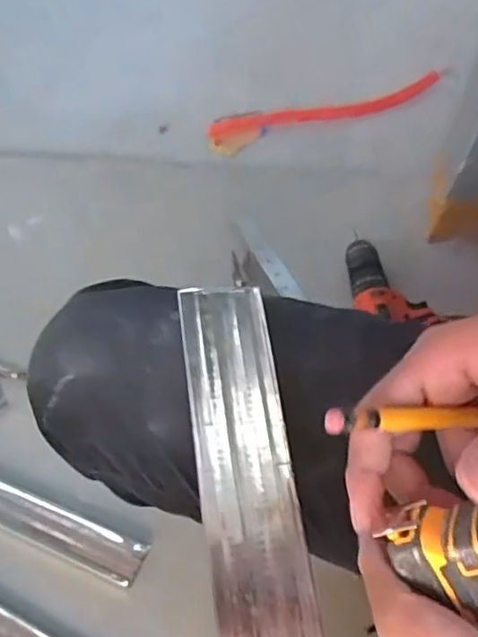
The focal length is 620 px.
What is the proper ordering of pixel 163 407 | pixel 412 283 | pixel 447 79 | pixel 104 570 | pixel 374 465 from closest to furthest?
1. pixel 374 465
2. pixel 163 407
3. pixel 104 570
4. pixel 412 283
5. pixel 447 79

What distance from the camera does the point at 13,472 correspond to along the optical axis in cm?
68.4

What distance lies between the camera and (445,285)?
0.855 meters

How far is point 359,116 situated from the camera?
1.032 meters

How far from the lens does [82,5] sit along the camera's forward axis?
1.387 m

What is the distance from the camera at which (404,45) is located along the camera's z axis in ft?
4.707

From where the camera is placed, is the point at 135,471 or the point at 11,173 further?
the point at 11,173

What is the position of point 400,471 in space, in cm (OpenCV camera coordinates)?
(7.2, 6.9, 27.8)

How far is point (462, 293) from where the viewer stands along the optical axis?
0.854 meters

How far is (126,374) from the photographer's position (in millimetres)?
357

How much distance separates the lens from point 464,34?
142.8cm

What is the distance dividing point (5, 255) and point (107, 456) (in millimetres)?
552

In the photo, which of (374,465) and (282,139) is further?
(282,139)

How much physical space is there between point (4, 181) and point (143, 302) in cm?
57.9

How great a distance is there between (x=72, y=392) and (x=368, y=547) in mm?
190

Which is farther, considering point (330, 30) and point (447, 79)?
point (330, 30)

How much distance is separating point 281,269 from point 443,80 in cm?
49.7

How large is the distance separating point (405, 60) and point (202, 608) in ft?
4.215

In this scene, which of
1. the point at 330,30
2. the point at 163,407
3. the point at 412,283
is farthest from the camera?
the point at 330,30

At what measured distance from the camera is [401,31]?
142.3cm

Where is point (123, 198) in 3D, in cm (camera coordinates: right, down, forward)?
(-16.7, -17.0, 88.2)

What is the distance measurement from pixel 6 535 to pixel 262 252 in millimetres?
480

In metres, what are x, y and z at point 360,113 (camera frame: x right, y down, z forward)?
(0.193, -0.328, 1.031)
